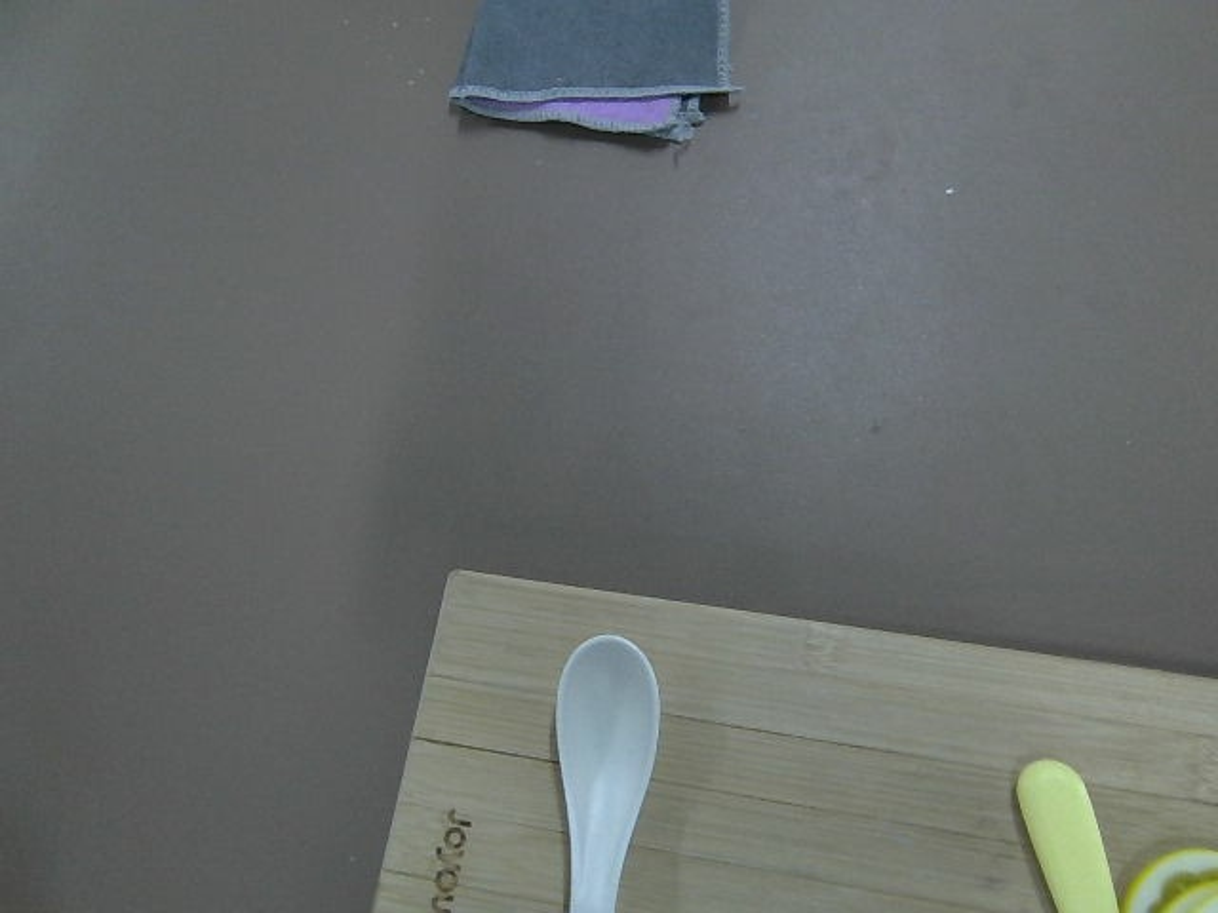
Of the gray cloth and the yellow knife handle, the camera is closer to the yellow knife handle.
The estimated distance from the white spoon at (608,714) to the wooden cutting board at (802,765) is 7 centimetres.
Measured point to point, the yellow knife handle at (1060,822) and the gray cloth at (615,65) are 37 centimetres apart.
